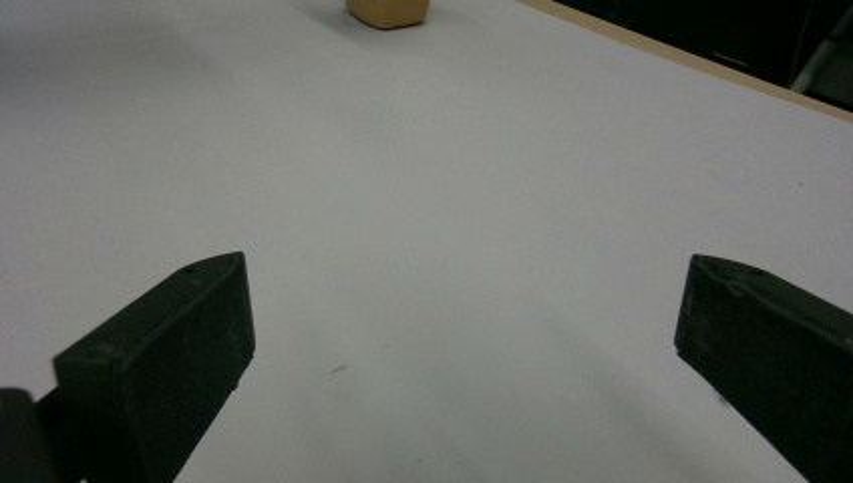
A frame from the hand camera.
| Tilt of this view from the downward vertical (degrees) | 45 |
